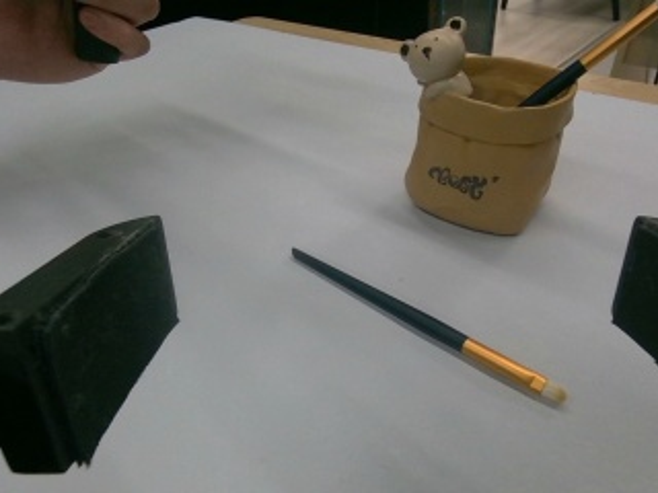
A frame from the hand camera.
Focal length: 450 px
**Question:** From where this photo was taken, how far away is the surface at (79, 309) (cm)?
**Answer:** About 6.4 centimeters

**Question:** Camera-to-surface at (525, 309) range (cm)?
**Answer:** About 20.4 centimeters

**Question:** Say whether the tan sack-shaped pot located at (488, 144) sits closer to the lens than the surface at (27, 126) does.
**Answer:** Yes

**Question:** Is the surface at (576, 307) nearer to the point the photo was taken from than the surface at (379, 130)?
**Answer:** Yes

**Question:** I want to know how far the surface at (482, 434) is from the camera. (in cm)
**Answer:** About 16.1 centimeters

